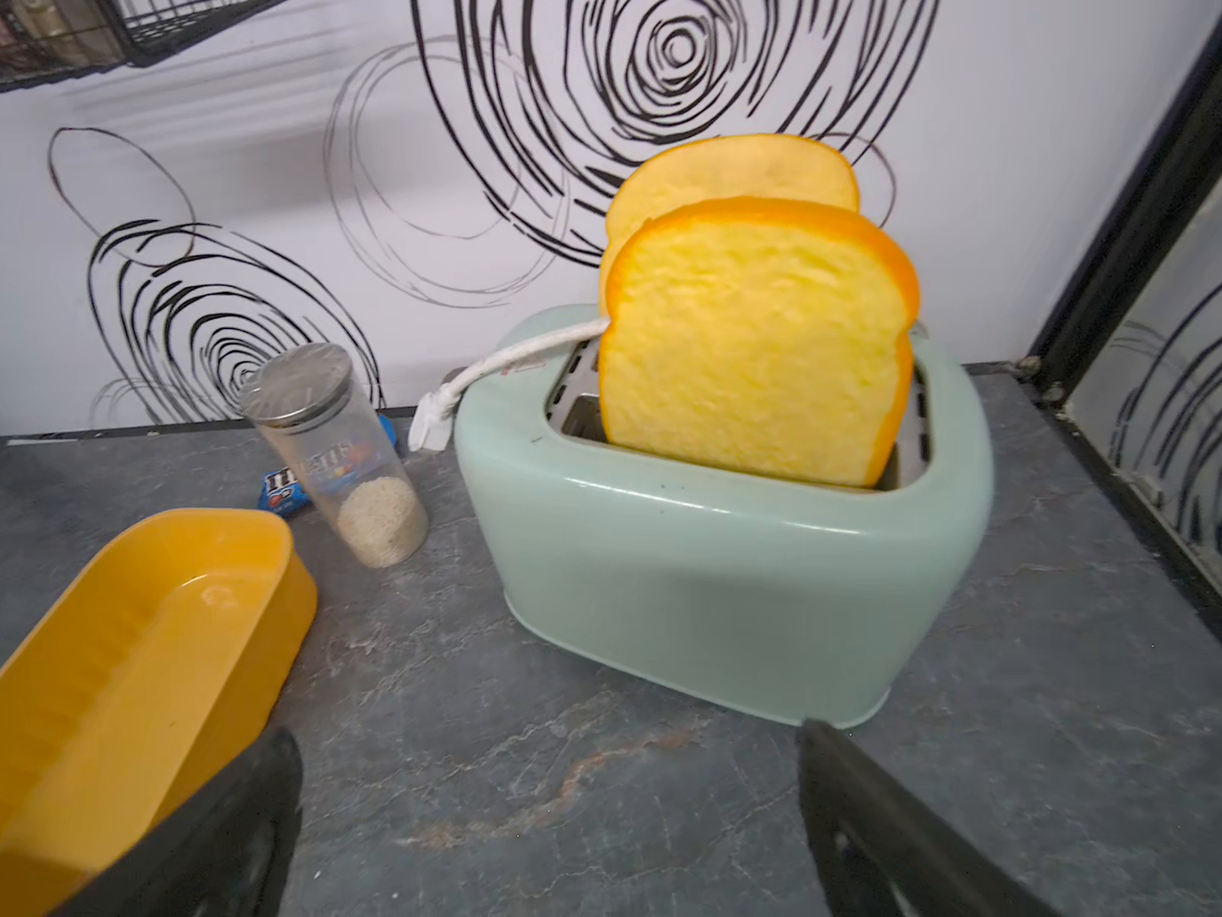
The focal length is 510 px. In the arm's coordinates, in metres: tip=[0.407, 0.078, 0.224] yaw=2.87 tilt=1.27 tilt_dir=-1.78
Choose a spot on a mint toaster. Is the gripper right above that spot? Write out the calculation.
Mint toaster: pixel (703, 587)
Spot straight below the gripper: below the image
Error right in the image ≈ 0.048 m
Error up in the image ≈ 0.086 m
Image right, in the arm's axes = (cos(yaw), sin(yaw)) = (cos(2.87), sin(2.87)) = (-0.963, 0.268)
Image up, in the arm's axes = (-sin(yaw), cos(yaw)) = (-0.268, -0.963)
Move = error right × image right + error up × image up = 0.048 × (-0.963, 0.268) + 0.086 × (-0.268, -0.963) = (-0.069, -0.070) m
Target = tip + move = (0.407, 0.078) + (-0.069, -0.070) = (0.338, 0.008) m
Length of the move = √((-0.069)² + (-0.070)²) = 0.098 m
Lined up (within 0.02 m)? 0.098 ≥ 0.02, so no
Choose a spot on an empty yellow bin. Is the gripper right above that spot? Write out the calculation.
Empty yellow bin: pixel (68, 673)
Spot straight below the gripper: below the image
Error right in the image ≈ -0.364 m
Error up in the image ≈ 0.117 m
Image right, in the arm's axes = (cos(yaw), sin(yaw)) = (cos(2.87), sin(2.87)) = (-0.963, 0.268)
Image up, in the arm's axes = (-sin(yaw), cos(yaw)) = (-0.268, -0.963)
Move = error right × image right + error up × image up = -0.364 × (-0.963, 0.268) + 0.117 × (-0.268, -0.963) = (0.319, -0.210) m
Target = tip + move = (0.407, 0.078) + (0.319, -0.210) = (0.726, -0.132) m
Length of the move = √(0.319² + (-0.210)²) = 0.382 m
Lined up (within 0.02 m)? 0.382 ≥ 0.02, so no
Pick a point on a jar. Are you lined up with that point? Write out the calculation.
Jar: pixel (347, 468)
Spot straight below the gripper: below the image
Error right in the image ≈ -0.153 m
Error up in the image ≈ 0.197 m
Image right, in the arm's axes = (cos(yaw), sin(yaw)) = (cos(2.87), sin(2.87)) = (-0.963, 0.268)
Image up, in the arm's axes = (-sin(yaw), cos(yaw)) = (-0.268, -0.963)
Move = error right × image right + error up × image up = -0.153 × (-0.963, 0.268) + 0.197 × (-0.268, -0.963) = (0.095, -0.231) m
Target = tip + move = (0.407, 0.078) + (0.095, -0.231) = (0.502, -0.153) m
Length of the move = √(0.095² + (-0.231)²) = 0.250 m
Lined up (within 0.02 m)? 0.250 ≥ 0.02, so no
